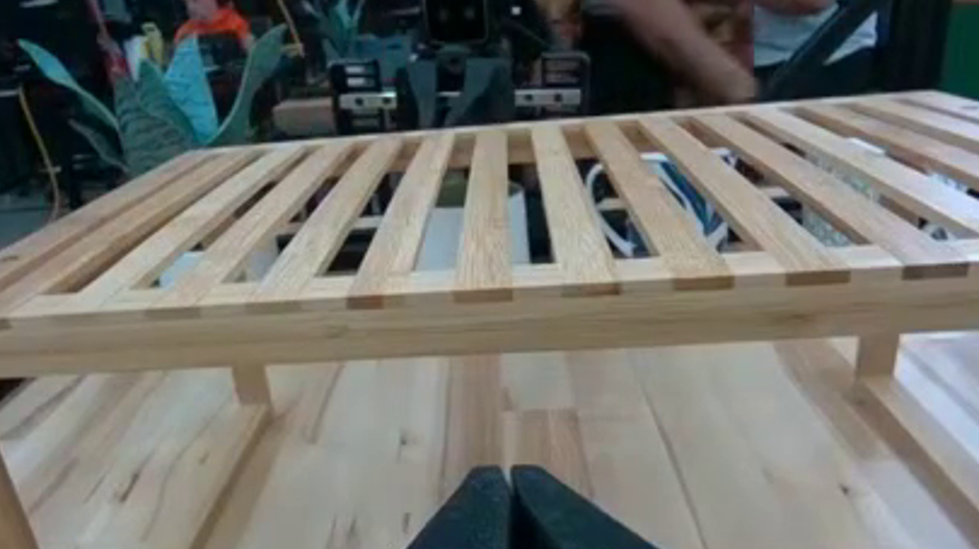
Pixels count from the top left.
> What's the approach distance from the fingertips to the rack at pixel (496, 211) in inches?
6.5
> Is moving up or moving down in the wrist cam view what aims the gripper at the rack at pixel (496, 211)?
up
